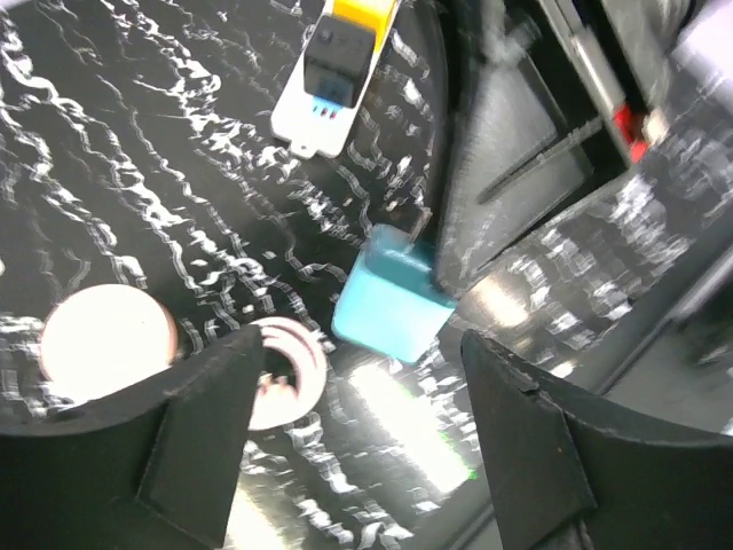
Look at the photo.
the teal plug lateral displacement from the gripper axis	1 centimeter to the right
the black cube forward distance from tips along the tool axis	37 centimeters
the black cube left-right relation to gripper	Left
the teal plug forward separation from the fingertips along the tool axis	2 centimeters
